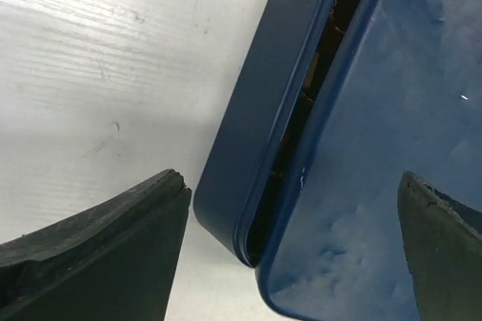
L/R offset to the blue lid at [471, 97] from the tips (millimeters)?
About 86 mm right.
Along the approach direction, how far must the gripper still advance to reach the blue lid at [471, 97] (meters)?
0.058 m from the fingertips.
